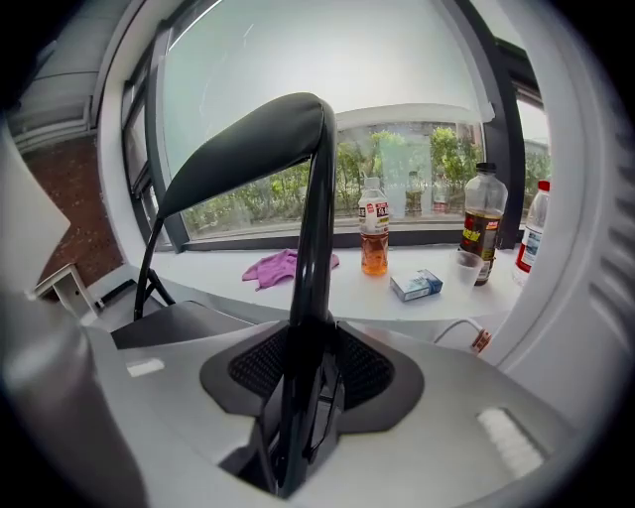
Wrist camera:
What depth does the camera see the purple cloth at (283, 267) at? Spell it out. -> forty centimetres
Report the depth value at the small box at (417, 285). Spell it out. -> twenty-three centimetres
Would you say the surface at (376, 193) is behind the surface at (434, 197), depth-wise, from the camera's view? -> no
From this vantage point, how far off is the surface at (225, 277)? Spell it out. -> forty-three centimetres
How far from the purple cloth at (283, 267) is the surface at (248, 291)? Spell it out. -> eleven centimetres
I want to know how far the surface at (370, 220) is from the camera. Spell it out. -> twenty-seven centimetres
